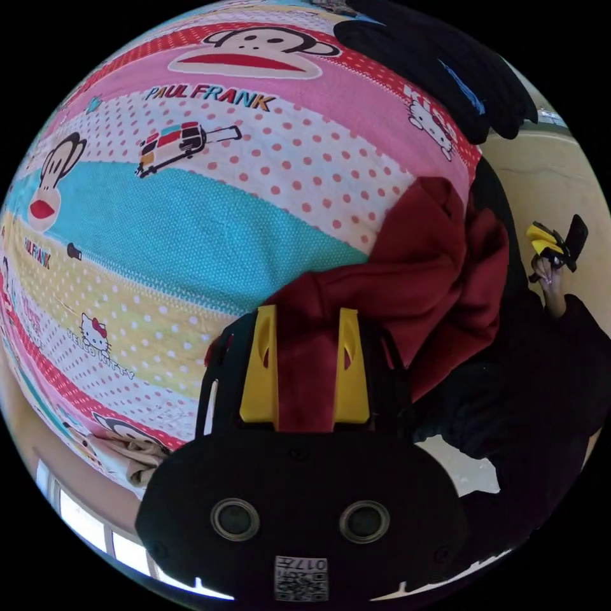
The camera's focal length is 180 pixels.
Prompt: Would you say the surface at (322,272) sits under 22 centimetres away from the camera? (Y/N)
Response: Y

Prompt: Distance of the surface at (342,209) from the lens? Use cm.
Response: ~14.5 centimetres

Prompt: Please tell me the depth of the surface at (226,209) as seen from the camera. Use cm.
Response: ~12.4 centimetres

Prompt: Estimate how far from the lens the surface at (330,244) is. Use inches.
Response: ~5.8 inches

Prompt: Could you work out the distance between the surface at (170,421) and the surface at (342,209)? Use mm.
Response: ~304 millimetres

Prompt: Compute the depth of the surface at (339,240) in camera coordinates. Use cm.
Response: ~15.0 centimetres

